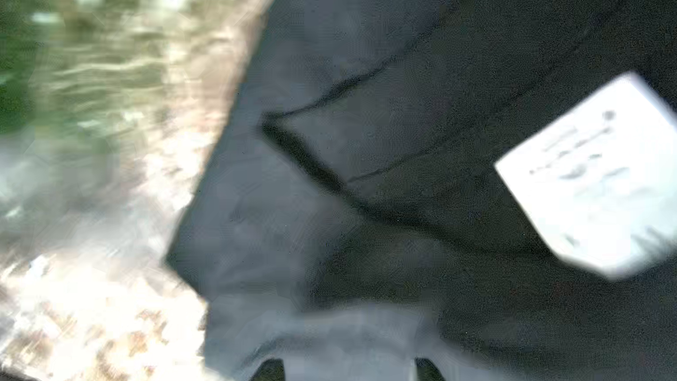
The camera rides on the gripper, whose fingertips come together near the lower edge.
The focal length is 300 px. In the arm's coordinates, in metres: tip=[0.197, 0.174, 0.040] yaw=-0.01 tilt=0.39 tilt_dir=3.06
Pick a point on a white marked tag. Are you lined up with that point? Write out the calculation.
White marked tag: at (623, 188)
Going straight down, the gripper lands at: (372, 304)
Error right in the picture ≈ 0.062 m
Error up in the picture ≈ 0.057 m
Picture right, in the arm's axes = (cos(yaw), sin(yaw)) = (cos(-0.01), sin(-0.01)) = (1.000, -0.010)
Picture up, in the arm's axes = (-sin(yaw), cos(yaw)) = (0.010, 1.000)
Move = error right · picture right + error up · picture up = 0.062 · (1.000, -0.010) + 0.057 · (0.010, 1.000) = (0.063, 0.056) m
Goal = tip + move = (0.197, 0.174) + (0.063, 0.056) = (0.260, 0.230) m
Length of the move = √(0.063² + 0.056²) = 0.084 m
Lined up (within 0.02 m)? 0.084 ≥ 0.02, so no
